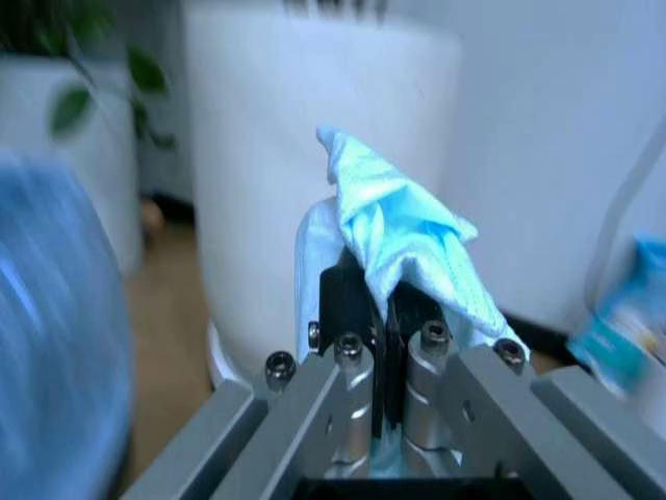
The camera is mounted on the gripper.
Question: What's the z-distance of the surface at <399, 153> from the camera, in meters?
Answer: Around 0.378 meters.

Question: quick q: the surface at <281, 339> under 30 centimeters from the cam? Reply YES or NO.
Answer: NO.

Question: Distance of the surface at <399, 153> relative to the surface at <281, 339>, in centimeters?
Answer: Around 23.4 centimeters.

